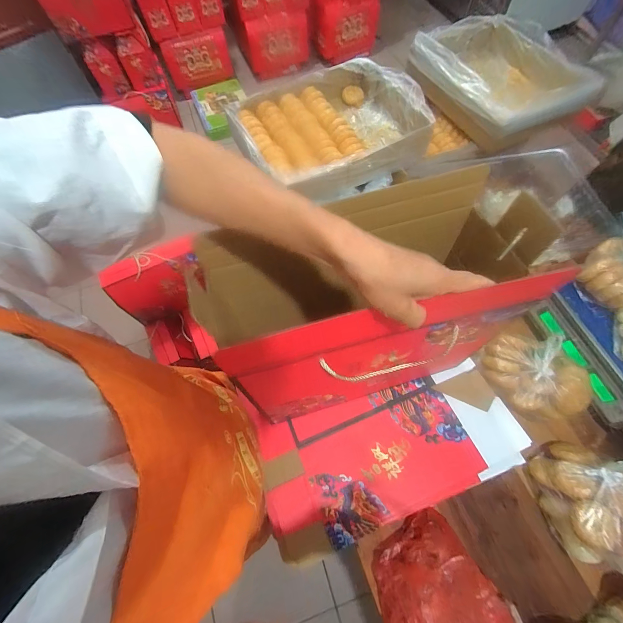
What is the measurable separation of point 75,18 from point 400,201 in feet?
7.071

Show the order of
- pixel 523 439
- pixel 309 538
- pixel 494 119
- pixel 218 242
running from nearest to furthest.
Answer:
pixel 218 242, pixel 309 538, pixel 523 439, pixel 494 119

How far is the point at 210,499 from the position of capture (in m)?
0.258

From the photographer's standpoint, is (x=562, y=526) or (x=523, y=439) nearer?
(x=523, y=439)

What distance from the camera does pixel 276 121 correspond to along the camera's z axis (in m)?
0.823

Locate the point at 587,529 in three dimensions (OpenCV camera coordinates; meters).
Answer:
(0.456, 0.361, 0.509)

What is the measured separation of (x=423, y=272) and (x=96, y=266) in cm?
27.9

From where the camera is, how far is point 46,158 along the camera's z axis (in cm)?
18.8

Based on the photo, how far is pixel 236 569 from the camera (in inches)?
10.56

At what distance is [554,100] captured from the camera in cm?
84.7

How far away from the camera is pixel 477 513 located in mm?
568

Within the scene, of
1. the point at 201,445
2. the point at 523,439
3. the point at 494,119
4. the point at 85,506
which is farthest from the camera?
the point at 494,119

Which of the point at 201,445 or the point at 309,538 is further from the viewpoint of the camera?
the point at 309,538

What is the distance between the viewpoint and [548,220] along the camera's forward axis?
1.028 ft

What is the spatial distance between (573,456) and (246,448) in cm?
62.4

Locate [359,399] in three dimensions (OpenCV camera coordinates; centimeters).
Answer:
(8.4, 15.4, 53.6)

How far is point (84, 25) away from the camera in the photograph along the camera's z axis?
152.3 centimetres

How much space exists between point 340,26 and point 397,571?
9.737 ft

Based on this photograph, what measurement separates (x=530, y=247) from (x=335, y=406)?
1.189 feet

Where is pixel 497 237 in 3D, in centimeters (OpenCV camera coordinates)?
(22.7, -9.0, 37.4)

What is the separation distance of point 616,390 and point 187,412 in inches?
31.83

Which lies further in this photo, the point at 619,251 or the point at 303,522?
the point at 619,251

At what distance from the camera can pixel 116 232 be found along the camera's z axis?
0.235 m
